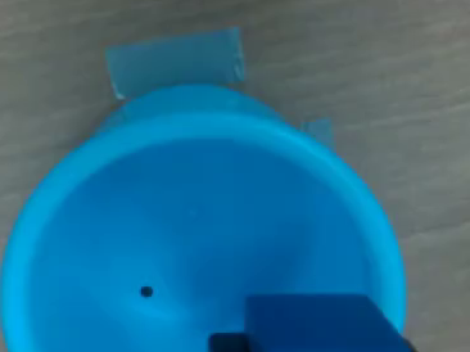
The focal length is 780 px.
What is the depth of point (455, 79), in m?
0.25
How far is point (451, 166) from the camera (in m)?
0.26
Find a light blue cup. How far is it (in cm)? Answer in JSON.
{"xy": [198, 204], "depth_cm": 26.2}
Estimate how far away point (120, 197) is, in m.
0.26
